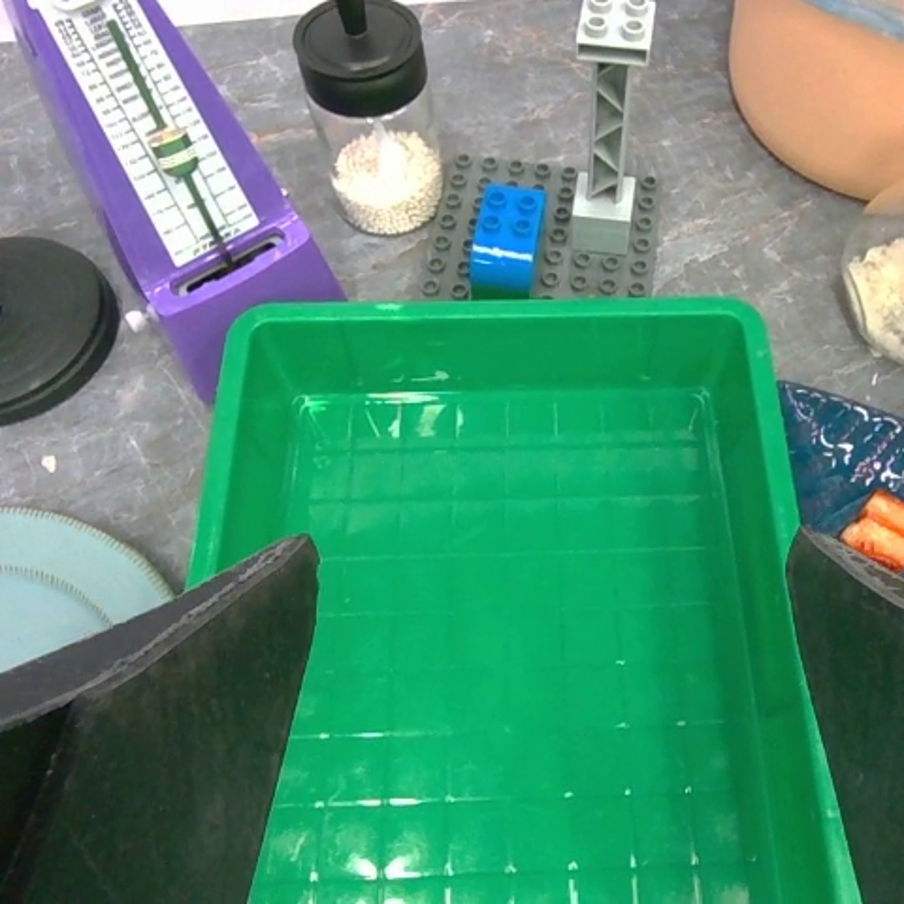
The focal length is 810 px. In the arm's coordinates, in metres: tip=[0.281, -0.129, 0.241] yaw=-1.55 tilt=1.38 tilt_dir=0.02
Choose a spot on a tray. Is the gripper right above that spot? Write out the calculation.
Tray: pixel (554, 748)
Where the gripper would land: (542, 753)
Gap right in the image ≈ 0.006 m
Gap up in the image ≈ 0.002 m
Image right, in the arm's axes = (cos(yaw), sin(yaw)) = (cos(-1.55), sin(-1.55)) = (0.021, -1.000)
Image up, in the arm's axes = (-sin(yaw), cos(yaw)) = (1.000, 0.021)
Move = gap right × image right + gap up × image up = 0.006 × (0.021, -1.000) + 0.002 × (1.000, 0.021) = (0.002, -0.006) m
Goal = tip + move = (0.281, -0.129) + (0.002, -0.006) = (0.283, -0.135) m
Length of the move = √(0.002² + (-0.006)²) = 0.006 m
Lined up (within 0.02 m)? 0.006 < 0.02, so yes
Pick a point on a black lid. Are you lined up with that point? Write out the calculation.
Black lid: pixel (355, 38)
Where the gripper would land: (542, 753)
Gap right in the image ≈ -0.094 m
Gap up in the image ≈ 0.303 m
Image right, in the arm's axes = (cos(yaw), sin(yaw)) = (cos(-1.55), sin(-1.55)) = (0.021, -1.000)
Image up, in the arm's axes = (-sin(yaw), cos(yaw)) = (1.000, 0.021)
Move = gap right × image right + gap up × image up = -0.094 × (0.021, -1.000) + 0.303 × (1.000, 0.021) = (0.301, 0.100) m
Goal = tip + move = (0.281, -0.129) + (0.301, 0.100) = (0.582, -0.029) m
Length of the move = √(0.301² + 0.100²) = 0.317 m
Lined up (within 0.02 m)? 0.317 ≥ 0.02, so no
